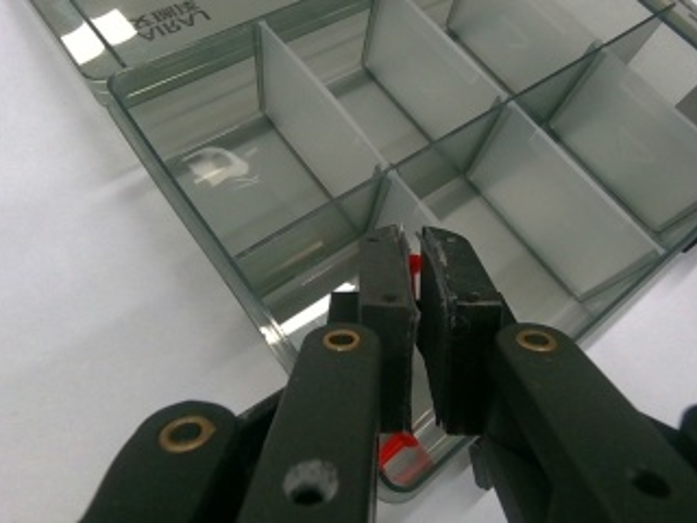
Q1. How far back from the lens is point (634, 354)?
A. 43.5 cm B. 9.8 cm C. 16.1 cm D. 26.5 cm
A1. C.

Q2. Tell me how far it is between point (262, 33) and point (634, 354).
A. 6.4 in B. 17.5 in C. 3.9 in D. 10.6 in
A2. A.

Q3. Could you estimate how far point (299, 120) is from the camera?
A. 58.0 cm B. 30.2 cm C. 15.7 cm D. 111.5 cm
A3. C.

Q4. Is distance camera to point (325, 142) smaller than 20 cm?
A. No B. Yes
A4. B.

